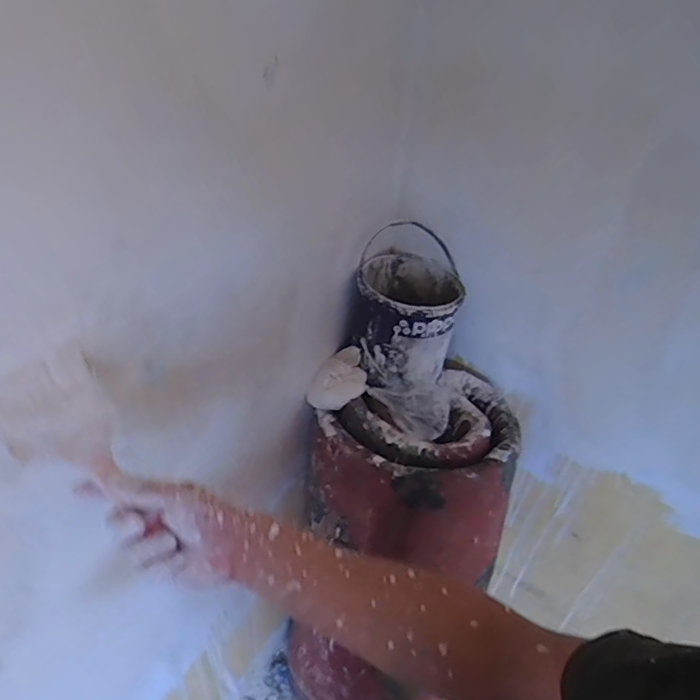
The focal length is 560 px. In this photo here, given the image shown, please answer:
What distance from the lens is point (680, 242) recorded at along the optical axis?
61.7 centimetres

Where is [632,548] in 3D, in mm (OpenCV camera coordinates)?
(561, 395, 1116)

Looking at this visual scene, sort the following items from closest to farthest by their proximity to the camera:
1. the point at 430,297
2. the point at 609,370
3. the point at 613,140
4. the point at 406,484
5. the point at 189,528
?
the point at 189,528
the point at 613,140
the point at 406,484
the point at 609,370
the point at 430,297

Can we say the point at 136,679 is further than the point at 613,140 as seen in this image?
Yes

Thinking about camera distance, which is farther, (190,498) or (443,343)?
(443,343)

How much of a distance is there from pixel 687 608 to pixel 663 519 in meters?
0.226

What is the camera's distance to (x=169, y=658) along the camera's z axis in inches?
36.27

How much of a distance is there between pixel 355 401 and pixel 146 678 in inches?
21.61

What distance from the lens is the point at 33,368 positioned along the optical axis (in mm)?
485

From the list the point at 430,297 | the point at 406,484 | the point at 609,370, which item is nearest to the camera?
the point at 406,484

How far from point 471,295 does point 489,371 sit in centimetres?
17.7

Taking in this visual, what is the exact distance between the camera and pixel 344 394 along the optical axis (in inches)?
37.84

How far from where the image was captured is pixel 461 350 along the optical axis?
1104mm

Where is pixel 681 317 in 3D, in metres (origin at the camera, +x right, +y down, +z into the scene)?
(0.466, -0.045, 0.790)

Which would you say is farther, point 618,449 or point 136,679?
point 618,449

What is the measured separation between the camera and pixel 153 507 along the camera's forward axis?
461 millimetres

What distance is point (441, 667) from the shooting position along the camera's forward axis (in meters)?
0.424

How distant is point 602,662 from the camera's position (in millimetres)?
349

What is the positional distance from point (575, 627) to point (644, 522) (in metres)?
0.374

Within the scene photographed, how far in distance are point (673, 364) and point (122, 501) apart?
818mm

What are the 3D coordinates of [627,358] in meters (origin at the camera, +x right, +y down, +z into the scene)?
(0.452, 0.013, 0.915)

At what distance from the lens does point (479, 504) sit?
89.8 centimetres

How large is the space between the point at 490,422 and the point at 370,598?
22.74 inches
